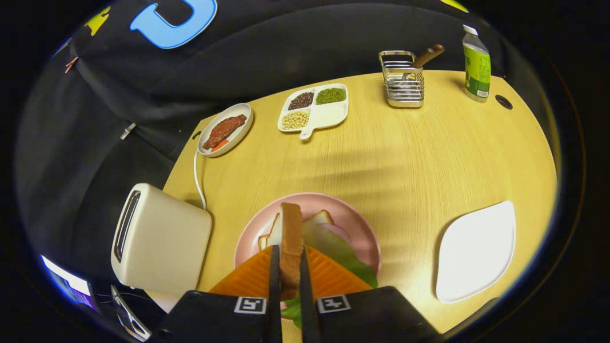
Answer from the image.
I need to know which is nearer the camera, the surface at <385, 159> or the surface at <170, 102>.
Should be the surface at <385, 159>.
What is the true 3D distance from the surface at <385, 159> to the surface at <355, 234>?
14.3 centimeters
Looking at this photo, what's the depth of the surface at <377, 146>?
Its depth is about 30.0 centimeters.
Looking at this photo, is the surface at <180, 282> farther from the camera than the surface at <223, 103>? True or false?
False
